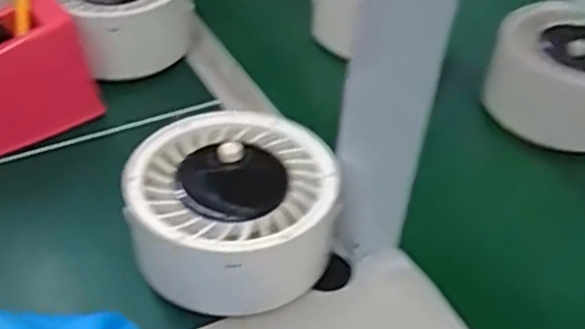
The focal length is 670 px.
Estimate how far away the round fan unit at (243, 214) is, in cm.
46.9
